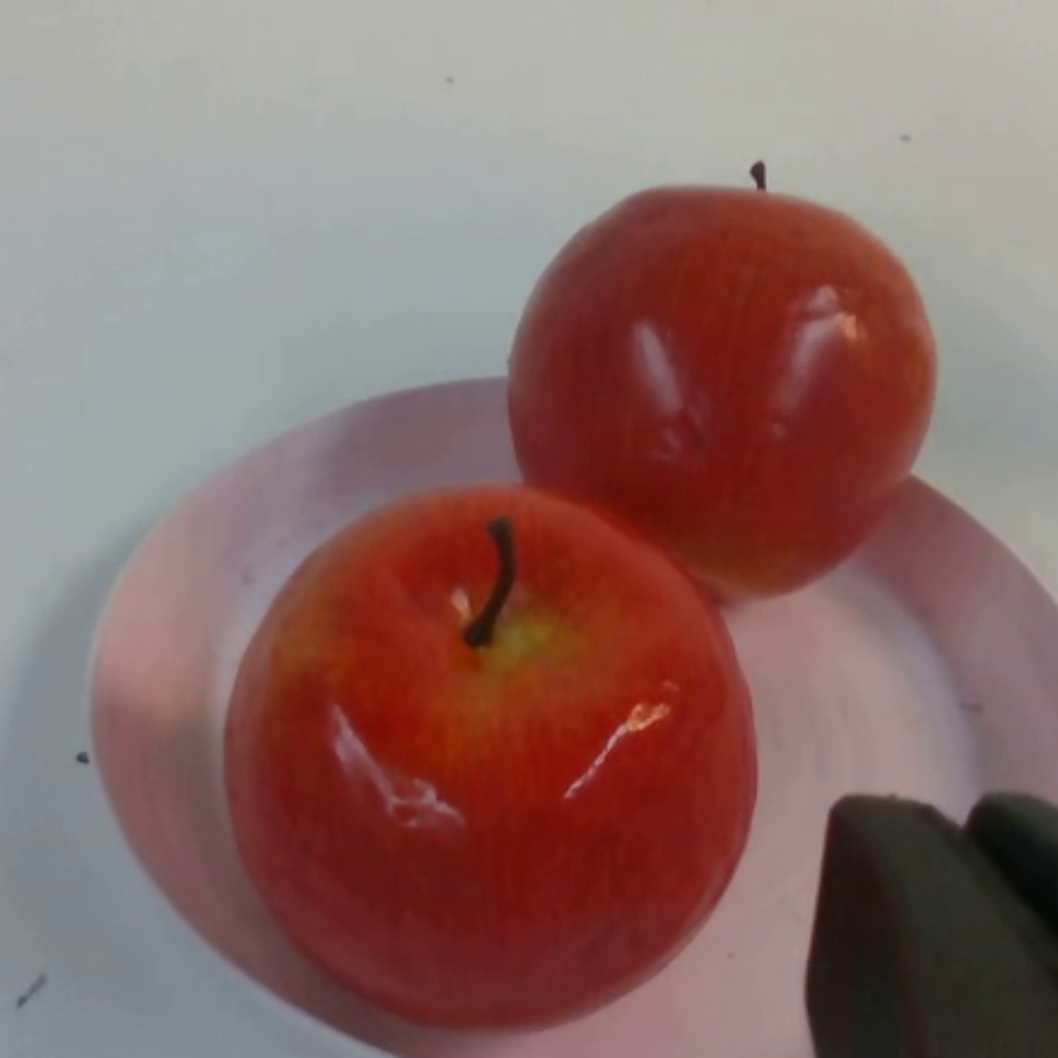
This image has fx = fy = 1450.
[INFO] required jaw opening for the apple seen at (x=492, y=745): 3 inches
